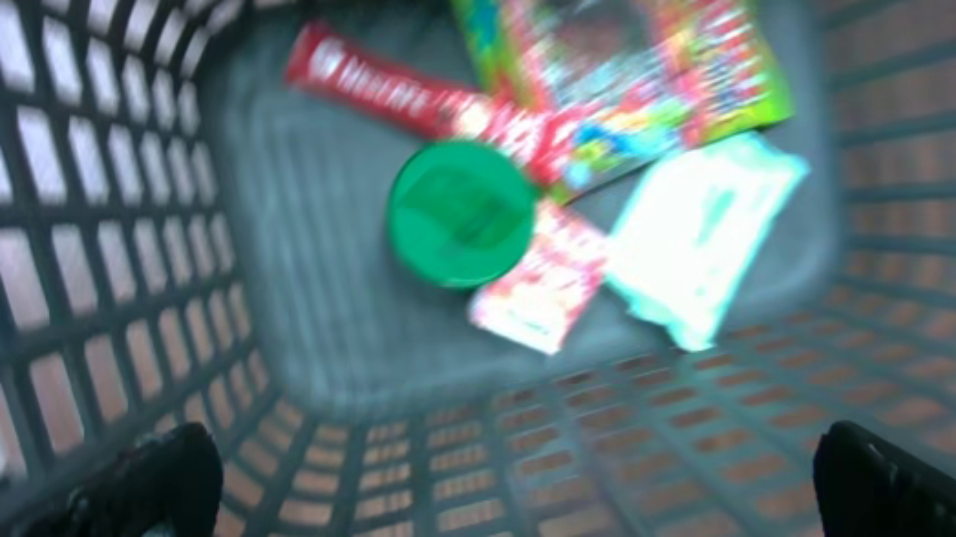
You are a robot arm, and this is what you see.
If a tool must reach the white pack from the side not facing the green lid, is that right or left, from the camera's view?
right
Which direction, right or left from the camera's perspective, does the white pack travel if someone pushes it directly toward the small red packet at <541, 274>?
left
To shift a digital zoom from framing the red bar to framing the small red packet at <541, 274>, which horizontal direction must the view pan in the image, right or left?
right
